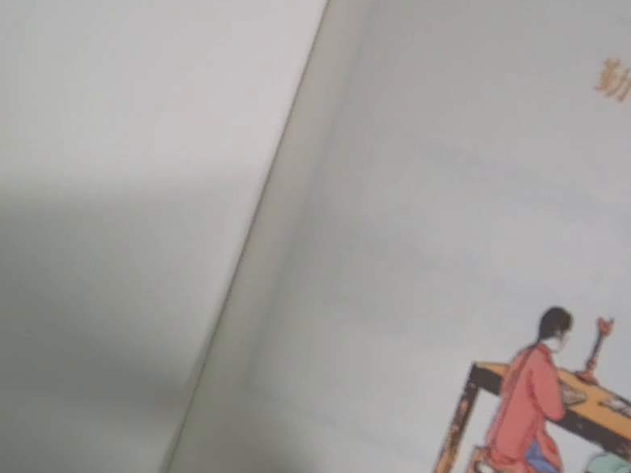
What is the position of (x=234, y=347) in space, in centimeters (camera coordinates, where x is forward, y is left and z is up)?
(10.3, 1.6, -2.0)

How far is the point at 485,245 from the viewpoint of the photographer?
116mm

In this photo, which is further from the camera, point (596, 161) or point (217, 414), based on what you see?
point (596, 161)

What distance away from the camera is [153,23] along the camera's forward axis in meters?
0.109

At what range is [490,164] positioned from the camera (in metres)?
0.118

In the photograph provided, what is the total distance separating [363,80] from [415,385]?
0.181 ft

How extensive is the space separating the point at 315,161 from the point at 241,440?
0.169 ft

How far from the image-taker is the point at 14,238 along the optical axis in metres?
0.092

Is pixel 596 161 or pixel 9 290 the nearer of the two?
pixel 9 290

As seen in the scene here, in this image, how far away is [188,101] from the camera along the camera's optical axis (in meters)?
0.113

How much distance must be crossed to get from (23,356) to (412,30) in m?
0.097

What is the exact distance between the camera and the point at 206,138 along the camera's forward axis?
0.116m

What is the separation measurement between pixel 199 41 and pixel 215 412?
0.234 feet

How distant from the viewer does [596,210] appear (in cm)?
12.2

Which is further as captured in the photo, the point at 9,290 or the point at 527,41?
the point at 527,41

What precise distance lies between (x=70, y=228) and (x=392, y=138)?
0.212 feet

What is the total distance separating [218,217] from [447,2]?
0.059 meters

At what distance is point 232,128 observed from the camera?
0.119 meters

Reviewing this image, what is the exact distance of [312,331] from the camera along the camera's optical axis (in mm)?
106

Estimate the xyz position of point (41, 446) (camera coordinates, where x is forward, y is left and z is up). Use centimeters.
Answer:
(9.5, 5.2, -3.9)

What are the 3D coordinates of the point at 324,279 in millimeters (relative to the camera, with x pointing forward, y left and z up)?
(108, -1, -8)
